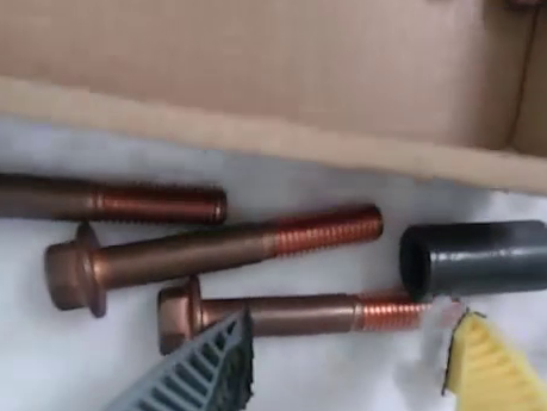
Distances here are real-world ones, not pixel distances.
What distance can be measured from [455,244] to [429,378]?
0.042 meters

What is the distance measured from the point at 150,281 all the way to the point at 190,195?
22mm

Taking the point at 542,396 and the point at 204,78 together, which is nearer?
the point at 542,396

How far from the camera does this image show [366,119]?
0.429ft

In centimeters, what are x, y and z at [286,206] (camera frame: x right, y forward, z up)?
(0.3, 12.9, 0.0)

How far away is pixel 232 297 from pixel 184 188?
0.030 m

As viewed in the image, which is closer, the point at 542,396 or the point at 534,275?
the point at 542,396

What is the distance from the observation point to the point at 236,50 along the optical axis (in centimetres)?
12.3

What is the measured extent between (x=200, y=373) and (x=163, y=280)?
0.027 m

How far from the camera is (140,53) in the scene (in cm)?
12.0

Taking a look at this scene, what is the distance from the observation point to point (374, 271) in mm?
137

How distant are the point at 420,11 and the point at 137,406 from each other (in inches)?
4.13

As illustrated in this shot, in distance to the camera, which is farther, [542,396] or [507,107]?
[507,107]

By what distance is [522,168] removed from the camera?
0.323 ft

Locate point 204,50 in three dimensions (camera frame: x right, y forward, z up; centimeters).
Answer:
(-1.5, 12.2, 3.5)

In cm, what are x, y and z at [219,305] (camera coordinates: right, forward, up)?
(-1.3, 12.8, -2.4)

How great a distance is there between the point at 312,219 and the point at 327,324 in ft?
0.086

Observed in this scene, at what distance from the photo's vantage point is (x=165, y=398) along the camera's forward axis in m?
0.100

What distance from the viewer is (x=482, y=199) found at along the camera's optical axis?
0.137 meters

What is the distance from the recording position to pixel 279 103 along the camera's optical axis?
0.127m

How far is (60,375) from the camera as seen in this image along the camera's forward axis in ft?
0.428
